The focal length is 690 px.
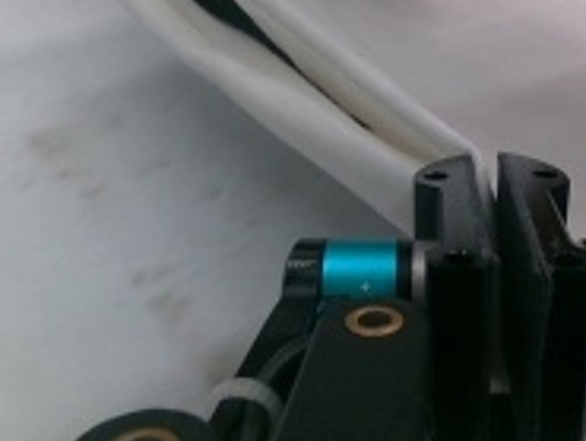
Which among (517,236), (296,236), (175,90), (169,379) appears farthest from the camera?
(175,90)

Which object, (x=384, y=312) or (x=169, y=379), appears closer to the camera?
(x=384, y=312)

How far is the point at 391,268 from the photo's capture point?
0.09 meters

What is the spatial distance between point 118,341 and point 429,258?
82mm

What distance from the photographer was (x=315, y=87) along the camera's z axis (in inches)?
5.80

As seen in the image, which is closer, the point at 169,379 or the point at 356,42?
the point at 169,379

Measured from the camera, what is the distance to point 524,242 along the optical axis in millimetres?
85

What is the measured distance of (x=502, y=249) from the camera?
96 millimetres

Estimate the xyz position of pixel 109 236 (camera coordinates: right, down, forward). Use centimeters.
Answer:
(-3.8, 0.3, 15.8)

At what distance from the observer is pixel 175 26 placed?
145 millimetres

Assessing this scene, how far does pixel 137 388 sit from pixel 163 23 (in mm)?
72

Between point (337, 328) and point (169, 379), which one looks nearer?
point (337, 328)

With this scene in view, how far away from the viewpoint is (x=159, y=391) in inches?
5.46

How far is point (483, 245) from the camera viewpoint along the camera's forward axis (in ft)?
0.27

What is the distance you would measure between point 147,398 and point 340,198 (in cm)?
6.4

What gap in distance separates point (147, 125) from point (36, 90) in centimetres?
2.7

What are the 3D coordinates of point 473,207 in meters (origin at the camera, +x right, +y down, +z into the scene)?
(0.025, -0.002, 0.092)

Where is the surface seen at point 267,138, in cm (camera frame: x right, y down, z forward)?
(-0.6, -2.1, 18.0)

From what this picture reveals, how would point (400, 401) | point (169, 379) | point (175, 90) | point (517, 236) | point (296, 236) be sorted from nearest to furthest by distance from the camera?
point (400, 401) → point (517, 236) → point (169, 379) → point (296, 236) → point (175, 90)

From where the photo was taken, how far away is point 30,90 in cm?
18.0

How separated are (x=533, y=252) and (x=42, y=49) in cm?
14.8

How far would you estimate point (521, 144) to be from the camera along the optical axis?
18.8 cm

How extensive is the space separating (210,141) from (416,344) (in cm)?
11.7
